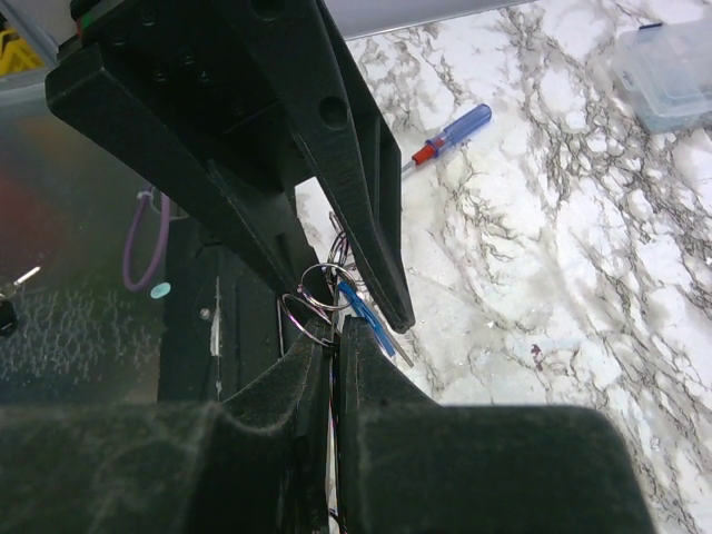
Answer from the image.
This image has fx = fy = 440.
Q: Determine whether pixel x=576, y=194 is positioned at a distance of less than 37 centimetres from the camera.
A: no
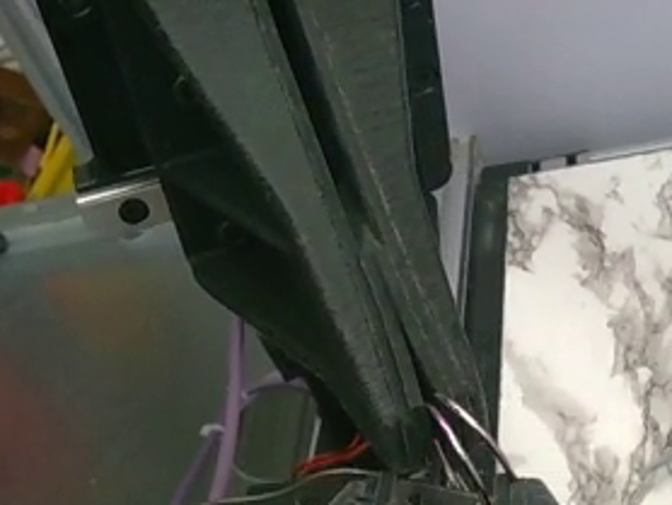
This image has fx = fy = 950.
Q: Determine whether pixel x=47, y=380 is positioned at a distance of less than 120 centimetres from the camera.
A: yes
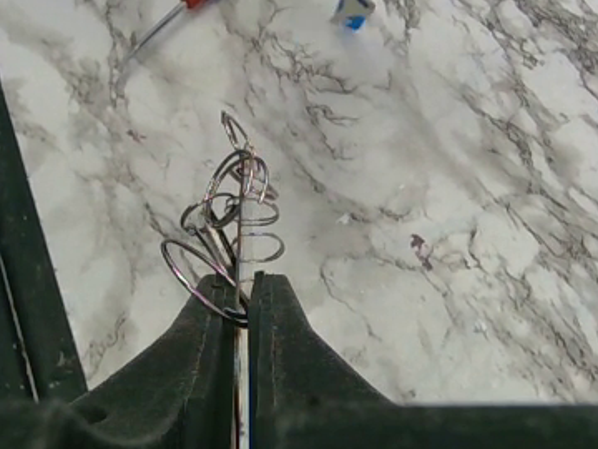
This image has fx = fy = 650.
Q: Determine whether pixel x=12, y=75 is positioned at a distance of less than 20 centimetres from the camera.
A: no
